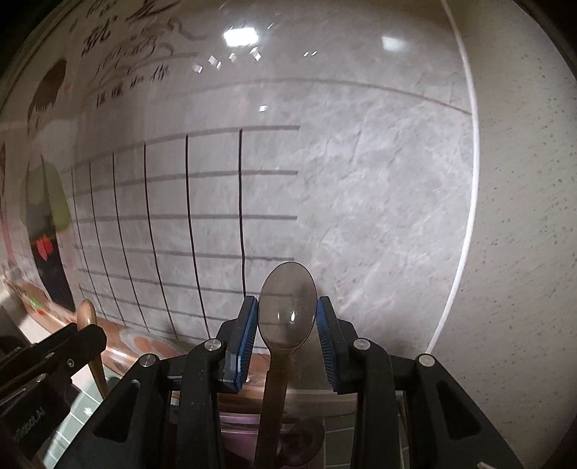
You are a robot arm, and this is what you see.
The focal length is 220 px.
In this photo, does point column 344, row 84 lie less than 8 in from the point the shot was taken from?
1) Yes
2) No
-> 1
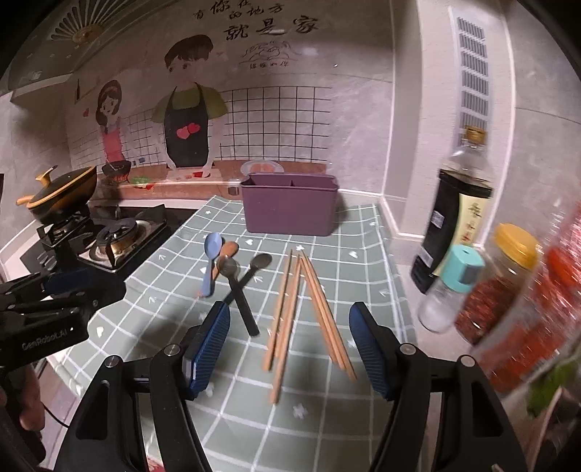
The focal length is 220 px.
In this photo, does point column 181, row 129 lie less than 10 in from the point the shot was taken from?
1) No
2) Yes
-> 1
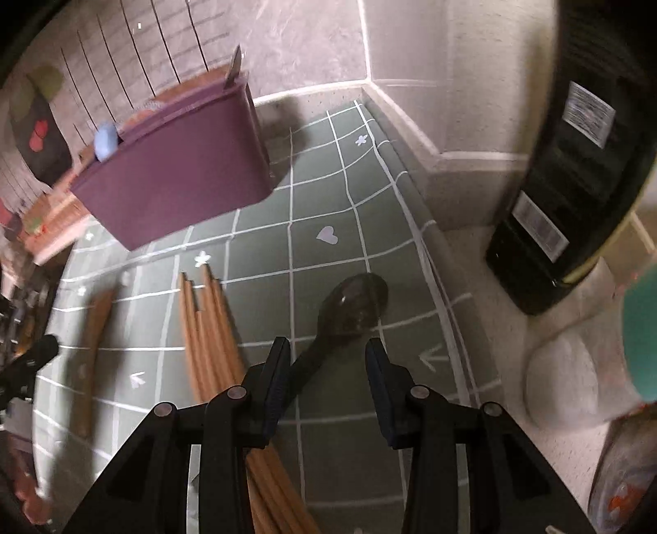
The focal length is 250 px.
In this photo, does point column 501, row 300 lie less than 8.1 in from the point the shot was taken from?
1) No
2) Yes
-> 2
